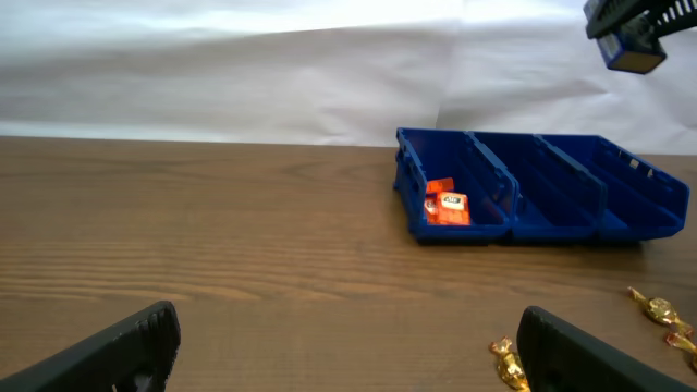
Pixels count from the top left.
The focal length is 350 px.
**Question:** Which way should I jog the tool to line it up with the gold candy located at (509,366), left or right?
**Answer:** Right.

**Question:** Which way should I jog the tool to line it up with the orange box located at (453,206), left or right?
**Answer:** Right.

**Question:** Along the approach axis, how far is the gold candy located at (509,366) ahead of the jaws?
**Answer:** Around 12.1 cm.

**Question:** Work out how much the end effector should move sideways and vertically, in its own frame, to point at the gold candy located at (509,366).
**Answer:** 12.2 cm right, 16.4 cm down.

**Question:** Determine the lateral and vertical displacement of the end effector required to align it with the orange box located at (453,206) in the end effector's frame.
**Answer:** 11.1 cm right, 11.9 cm down.

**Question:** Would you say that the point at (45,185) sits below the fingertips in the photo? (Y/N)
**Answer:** N.

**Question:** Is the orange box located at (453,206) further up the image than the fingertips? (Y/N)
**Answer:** Y.

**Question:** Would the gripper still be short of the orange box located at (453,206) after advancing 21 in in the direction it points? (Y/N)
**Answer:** N.

